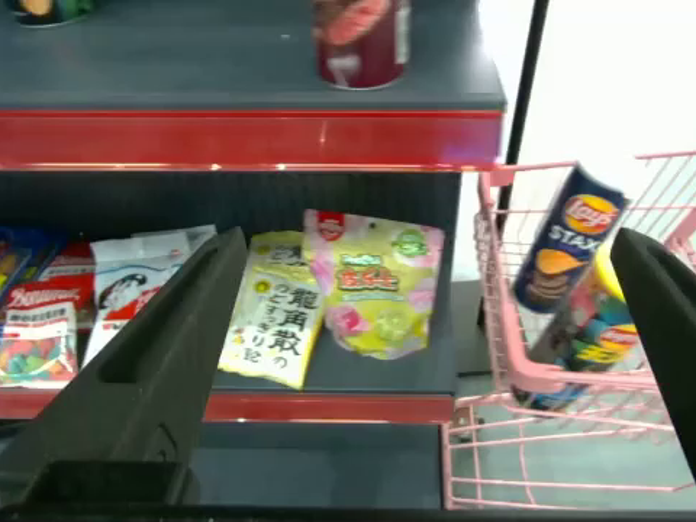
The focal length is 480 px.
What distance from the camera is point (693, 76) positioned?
86.93 inches

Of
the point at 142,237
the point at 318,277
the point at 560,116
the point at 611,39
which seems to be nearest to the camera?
the point at 318,277

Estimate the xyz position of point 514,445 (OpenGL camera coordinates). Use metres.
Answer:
(0.367, -0.410, -1.019)

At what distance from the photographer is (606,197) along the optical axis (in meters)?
0.44

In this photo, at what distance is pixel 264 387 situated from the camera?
64.5 centimetres

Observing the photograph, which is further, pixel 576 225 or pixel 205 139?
pixel 576 225

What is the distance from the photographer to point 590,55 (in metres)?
2.36

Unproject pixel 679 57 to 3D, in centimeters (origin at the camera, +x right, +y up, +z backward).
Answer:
(172.0, 106.2, -231.9)

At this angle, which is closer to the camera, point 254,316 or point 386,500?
point 254,316

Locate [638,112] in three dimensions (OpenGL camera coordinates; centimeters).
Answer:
(132.7, 68.0, -205.8)

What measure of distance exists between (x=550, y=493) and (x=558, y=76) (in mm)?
2018

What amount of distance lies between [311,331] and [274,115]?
1.327 ft

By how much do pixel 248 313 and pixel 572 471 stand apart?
2.562ft

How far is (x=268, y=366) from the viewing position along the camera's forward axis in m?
0.65

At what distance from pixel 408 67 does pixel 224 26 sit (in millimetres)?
189

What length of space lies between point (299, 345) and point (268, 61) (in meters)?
0.40

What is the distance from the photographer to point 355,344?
64.9 centimetres

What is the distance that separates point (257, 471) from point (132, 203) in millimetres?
571

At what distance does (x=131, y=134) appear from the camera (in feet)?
1.11

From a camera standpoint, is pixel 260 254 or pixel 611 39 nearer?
pixel 260 254

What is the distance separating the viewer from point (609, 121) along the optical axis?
203.0cm

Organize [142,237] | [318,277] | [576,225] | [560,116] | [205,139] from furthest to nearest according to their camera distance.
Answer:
[560,116] → [142,237] → [318,277] → [576,225] → [205,139]

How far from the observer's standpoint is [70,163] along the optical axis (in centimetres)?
35.1
